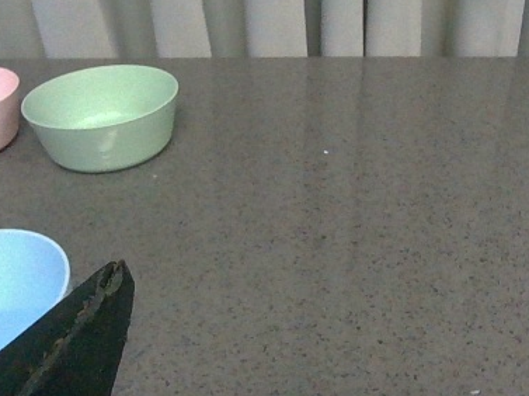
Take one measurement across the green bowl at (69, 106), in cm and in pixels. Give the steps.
Real size: about 9.9 cm
Edges: (35, 127), (174, 110)
Size in pixels = sqrt((174 - 35)^2 + (127 - 110)^2) = 140 px
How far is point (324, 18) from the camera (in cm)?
61.9
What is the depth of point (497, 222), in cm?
36.5
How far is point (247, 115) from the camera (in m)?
0.504
